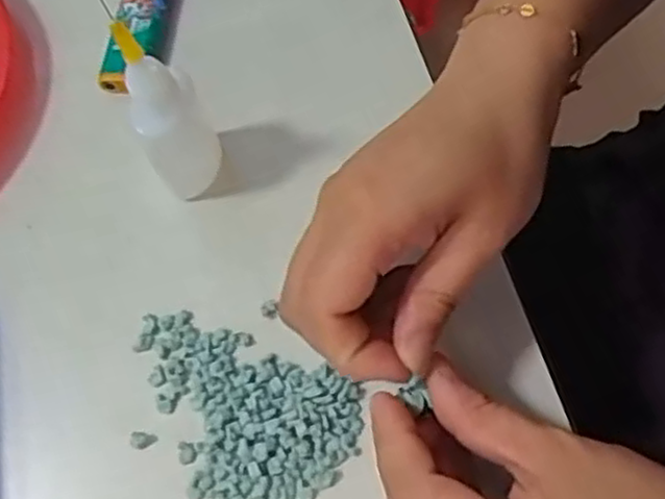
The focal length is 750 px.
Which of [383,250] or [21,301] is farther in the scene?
[21,301]

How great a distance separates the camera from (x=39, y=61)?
0.350 m

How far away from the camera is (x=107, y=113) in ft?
1.103

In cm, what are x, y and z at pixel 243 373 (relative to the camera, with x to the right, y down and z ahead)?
(-3.2, 4.4, 27.9)

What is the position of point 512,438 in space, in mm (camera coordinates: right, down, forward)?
(54, 56, 226)

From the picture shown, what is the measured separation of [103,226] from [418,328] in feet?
0.495

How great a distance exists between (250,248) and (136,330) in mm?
53

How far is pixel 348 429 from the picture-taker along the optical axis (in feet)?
0.886

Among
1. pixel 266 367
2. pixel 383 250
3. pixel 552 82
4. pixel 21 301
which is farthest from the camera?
pixel 21 301

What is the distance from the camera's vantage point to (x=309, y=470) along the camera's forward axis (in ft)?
0.873

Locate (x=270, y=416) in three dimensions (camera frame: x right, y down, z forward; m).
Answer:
(-0.021, 0.058, 0.272)

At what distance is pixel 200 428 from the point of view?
27.7cm

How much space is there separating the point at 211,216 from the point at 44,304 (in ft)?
0.239

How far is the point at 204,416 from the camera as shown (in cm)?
27.8

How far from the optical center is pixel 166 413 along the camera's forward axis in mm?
282

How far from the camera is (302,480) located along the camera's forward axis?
0.265 m

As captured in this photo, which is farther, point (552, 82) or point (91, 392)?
point (91, 392)

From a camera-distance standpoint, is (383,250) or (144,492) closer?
(383,250)

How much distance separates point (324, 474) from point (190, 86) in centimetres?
14.6

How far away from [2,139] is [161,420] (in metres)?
0.138

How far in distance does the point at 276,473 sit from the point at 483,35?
170 millimetres

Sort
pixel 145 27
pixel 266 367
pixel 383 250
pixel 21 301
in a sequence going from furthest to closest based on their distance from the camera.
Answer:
pixel 145 27
pixel 21 301
pixel 266 367
pixel 383 250

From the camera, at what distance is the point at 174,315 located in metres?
0.297
